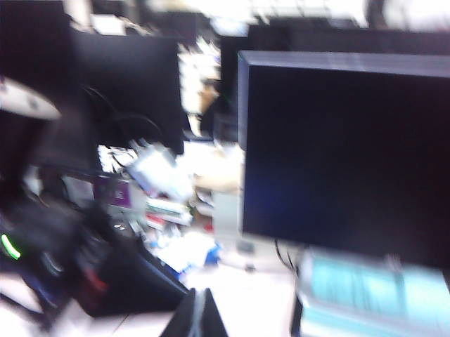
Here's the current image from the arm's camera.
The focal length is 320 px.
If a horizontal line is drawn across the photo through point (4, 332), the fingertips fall above it.
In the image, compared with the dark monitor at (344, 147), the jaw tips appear lower.
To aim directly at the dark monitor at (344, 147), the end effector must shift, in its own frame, down.
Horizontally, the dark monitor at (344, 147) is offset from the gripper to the right.
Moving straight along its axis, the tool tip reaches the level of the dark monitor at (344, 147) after 0.370 meters.
